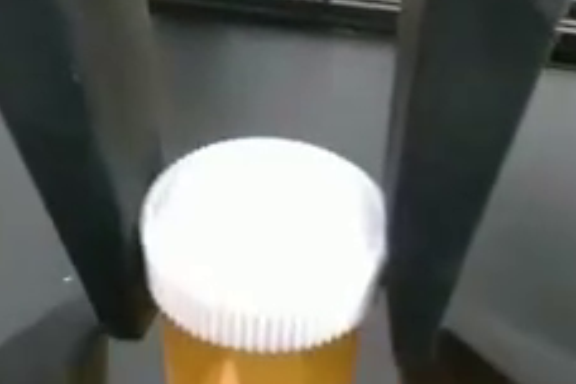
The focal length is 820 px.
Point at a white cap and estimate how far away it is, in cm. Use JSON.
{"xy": [261, 213], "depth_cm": 8.5}
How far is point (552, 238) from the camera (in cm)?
41.5
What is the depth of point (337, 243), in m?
0.082
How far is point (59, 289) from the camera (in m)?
0.348
